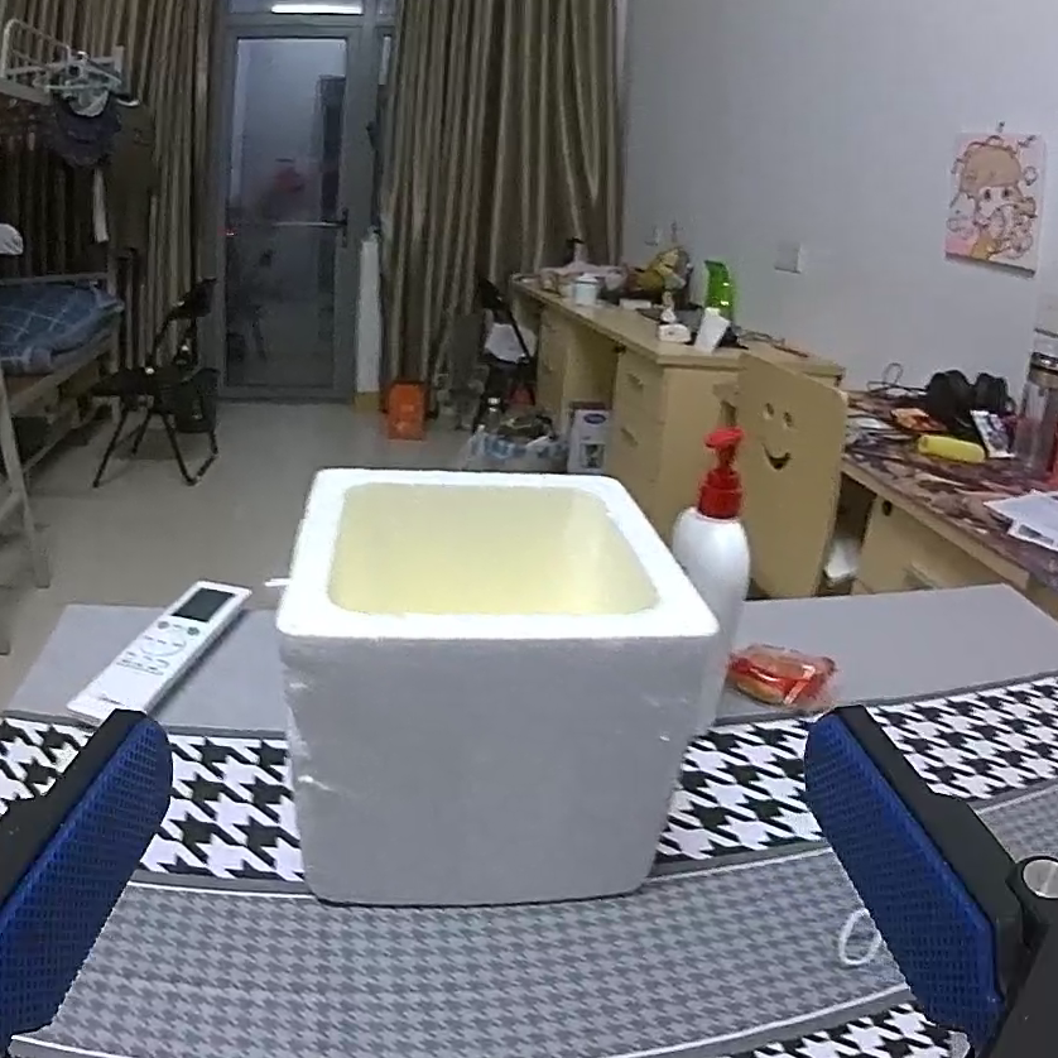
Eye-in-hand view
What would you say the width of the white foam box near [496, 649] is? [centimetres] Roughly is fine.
Approximately 17 centimetres.

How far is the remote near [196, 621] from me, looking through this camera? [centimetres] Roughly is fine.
The remote near [196, 621] sits about 54 centimetres away.

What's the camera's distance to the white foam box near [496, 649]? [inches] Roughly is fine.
The camera is 11 inches from the white foam box near [496, 649].

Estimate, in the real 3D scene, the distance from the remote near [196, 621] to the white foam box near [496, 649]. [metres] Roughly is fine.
Around 0.33 metres, point to point.

